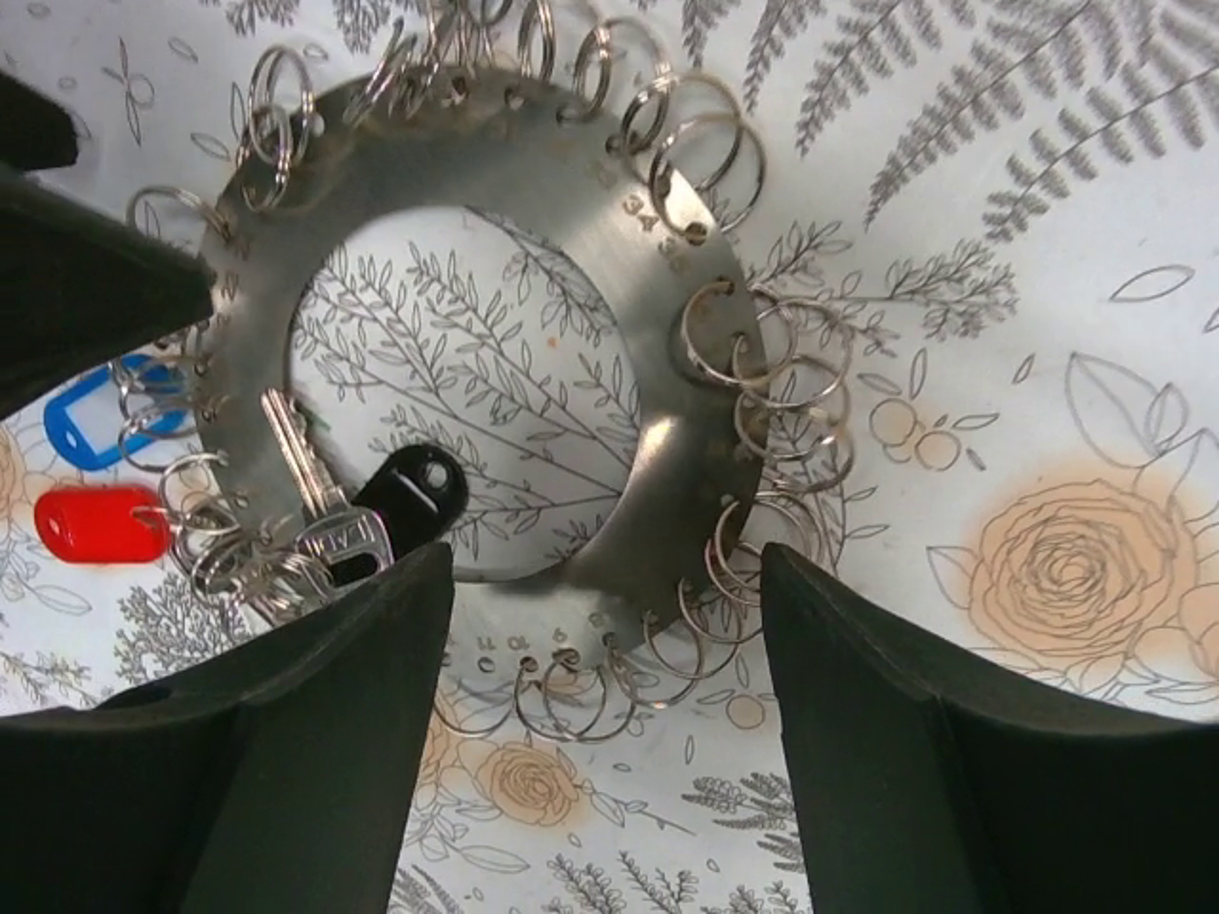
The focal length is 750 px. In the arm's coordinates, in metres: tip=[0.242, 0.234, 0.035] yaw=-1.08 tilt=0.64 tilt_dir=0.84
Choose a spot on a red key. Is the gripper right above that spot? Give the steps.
Red key: pixel (90, 524)
Where the gripper would land: (629, 523)
Offset right in the image ≈ -0.153 m
Offset up in the image ≈ -0.012 m
Image right, in the arm's axes = (cos(yaw), sin(yaw)) = (cos(-1.08), sin(-1.08)) = (0.471, -0.882)
Image up, in the arm's axes = (-sin(yaw), cos(yaw)) = (0.882, 0.471)
Move = offset right × image right + offset up × image up = -0.153 × (0.471, -0.882) + (-0.012) × (0.882, 0.471) = (-0.083, 0.129) m
Goal = tip + move = (0.242, 0.234) + (-0.083, 0.129) = (0.159, 0.363) m
Distance to move = √((-0.083)² + 0.129²) = 0.153 m
Lined up (within 0.02 m)? 0.153 ≥ 0.02, so no
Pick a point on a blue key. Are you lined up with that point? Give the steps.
Blue key: pixel (65, 437)
Where the gripper would land: (629, 523)
Offset right in the image ≈ -0.157 m
Offset up in the image ≈ 0.012 m
Image right, in the arm's axes = (cos(yaw), sin(yaw)) = (cos(-1.08), sin(-1.08)) = (0.471, -0.882)
Image up, in the arm's axes = (-sin(yaw), cos(yaw)) = (0.882, 0.471)
Move = offset right × image right + offset up × image up = -0.157 × (0.471, -0.882) + 0.012 × (0.882, 0.471) = (-0.063, 0.144) m
Goal = tip + move = (0.242, 0.234) + (-0.063, 0.144) = (0.179, 0.378) m
Distance to move = √((-0.063)² + 0.144²) = 0.157 m
Lined up (within 0.02 m)? 0.157 ≥ 0.02, so no
